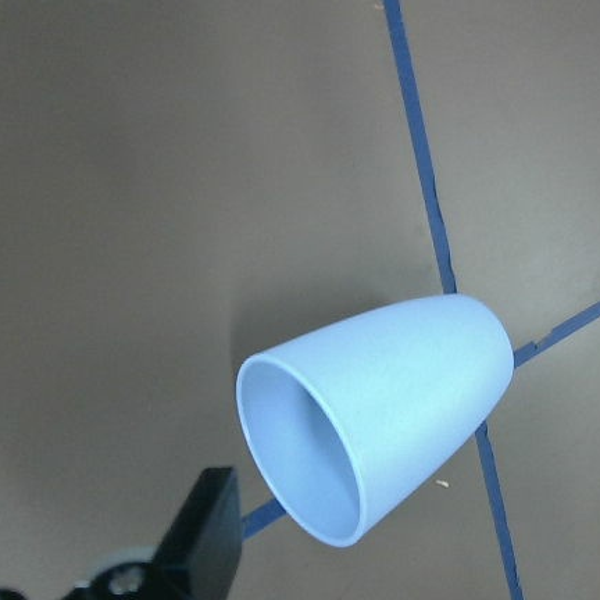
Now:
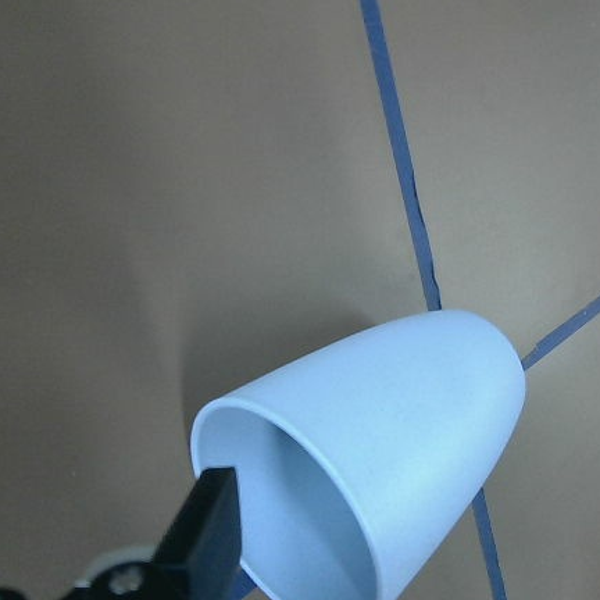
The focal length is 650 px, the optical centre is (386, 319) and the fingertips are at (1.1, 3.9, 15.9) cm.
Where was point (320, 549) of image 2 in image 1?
[330, 477]
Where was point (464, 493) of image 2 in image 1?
[444, 442]
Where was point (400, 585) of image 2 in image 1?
[386, 507]
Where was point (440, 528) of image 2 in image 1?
[420, 467]
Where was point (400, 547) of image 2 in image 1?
[383, 477]
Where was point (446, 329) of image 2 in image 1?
[443, 311]
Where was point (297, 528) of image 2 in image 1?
[313, 459]
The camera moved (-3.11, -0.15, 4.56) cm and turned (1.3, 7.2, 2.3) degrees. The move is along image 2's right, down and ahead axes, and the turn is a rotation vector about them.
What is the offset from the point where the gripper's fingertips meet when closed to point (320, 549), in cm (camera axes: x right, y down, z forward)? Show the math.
Match in image 1: (330, 477)
Lens distortion: small
Without the rotation = (330, 477) rotated by (-1.3, -7.2, -2.3) degrees = (253, 500)
Parallax in x = 253 - 320 = -67 px
Pixels from centre = 253 - 386 = -133 px
Depth = (focal length * move right - pixels from centre * move ahead) / parallax = (650 * (-3.11) - (-133) * 4.56) / (-67) = (-2021.5 - (-606.48)) / (-67) = -1415.02 / (-67) = 21.1 cm
Right of the camera = (x - centre x) * depth / focal length = (320 - 386) * 21.1 / 650 = -2.1 cm
Down from the camera = (y - centre y) * depth / focal length = (549 - 319) * 21.1 / 650 = 7.5 cm
Offset = (right, down, depth) - fingertips = (-2.1, 7.5, 21.1) - (1.1, 3.9, 15.9) = (-3.2, 3.6, 5.2) cm
Is that point where the fingertips would close? no
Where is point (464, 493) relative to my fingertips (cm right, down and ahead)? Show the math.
Match in image 1: (444, 442)
Lens distortion: small
Without the rotation = (444, 442) rotated by (-1.3, -7.2, -2.3) degrees = (367, 456)
Parallax in x = 367 - 464 = -97 px
Pixels from centre = 367 - 386 = -19 px
Depth = (focal length * move right - pixels from centre * move ahead) / parallax = (650 * (-3.11) - (-19) * 4.56) / (-97) = (-2021.5 - (-86.64)) / (-97) = -1934.86 / (-97) = 19.9 cm
Right of the camera = (x - centre x) * depth / focal length = (464 - 386) * 19.9 / 650 = 2.4 cm
Down from the camera = (y - centre y) * depth / focal length = (493 - 319) * 19.9 / 650 = 5.3 cm
Offset = (right, down, depth) - fingertips = (2.4, 5.3, 19.9) - (1.1, 3.9, 15.9) = (1.3, 1.4, 4.0) cm
Is that point where the fingertips would close? no
